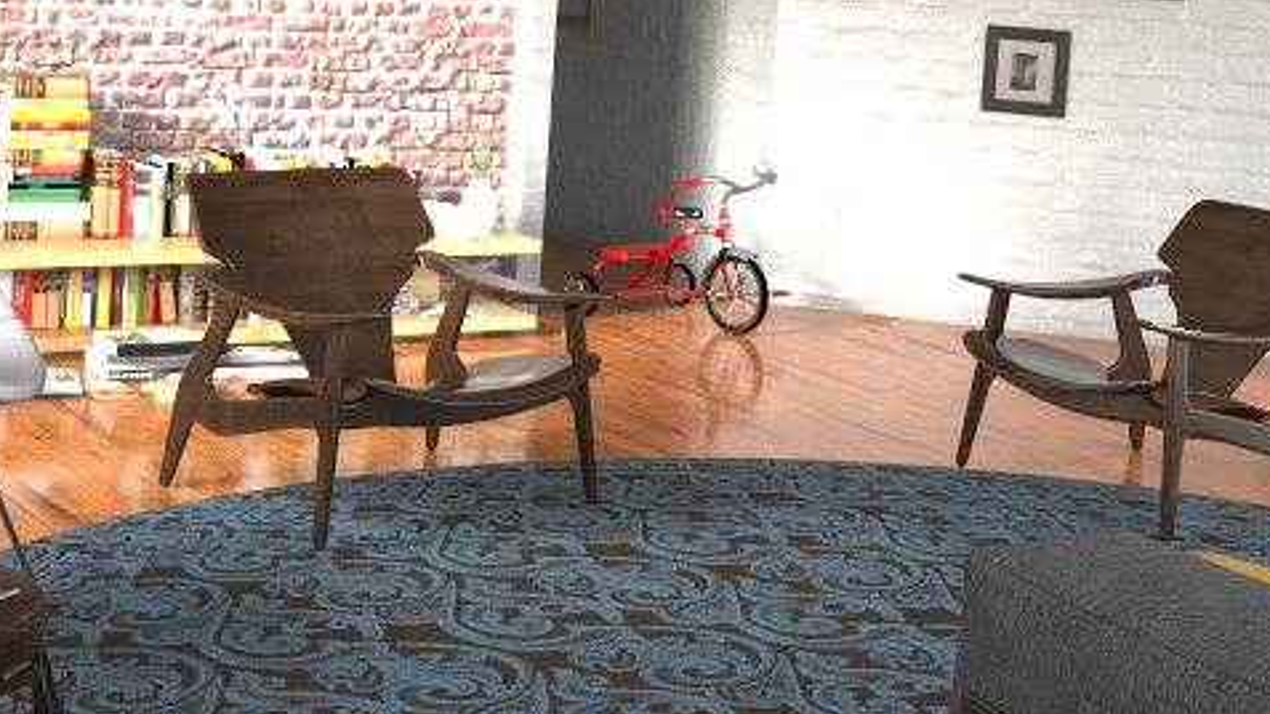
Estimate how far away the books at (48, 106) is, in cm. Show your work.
Opposite edges: (17, 106), (88, 106)
Real size ~ 23.5 cm
Size in pixels = 88 - 17 = 71 px
Focal length ~ 2360 px
Depth = focal length * real size / size in pixels = 2360 * 23.5 / 71 = 781.1 cm
